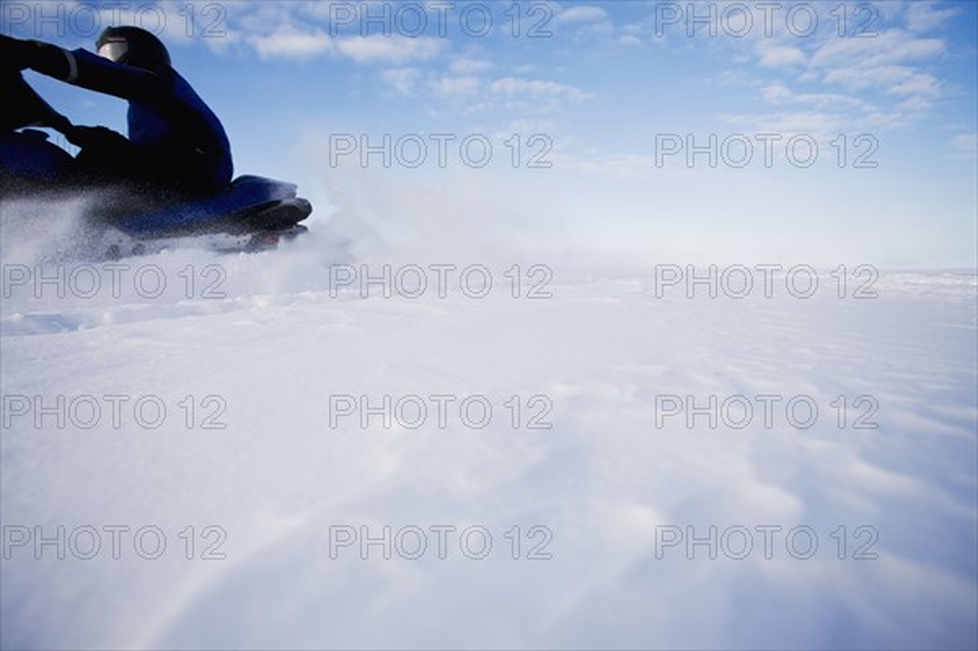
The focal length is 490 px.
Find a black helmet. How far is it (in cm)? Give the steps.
Position in the image: (132, 48)
Edge pixels: (98, 38), (168, 57)
Apparent size = √((168 - 98)² + (57 - 38)²) = 73 px
True size ≈ 30.3 cm
Depth = focal length × true size / apparent size = 490 × 30.3 / 73 = 203.4 cm
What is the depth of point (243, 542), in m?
0.79
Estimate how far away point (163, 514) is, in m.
0.82
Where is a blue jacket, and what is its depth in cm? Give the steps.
Position in the image: (158, 110)
Edge pixels: (64, 51), (233, 170)
Apparent size = √((233 - 64)² + (170 - 51)²) = 207 px
True size ≈ 89.0 cm
Depth = focal length × true size / apparent size = 490 × 89.0 / 207 = 210.7 cm
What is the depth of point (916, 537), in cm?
81.5
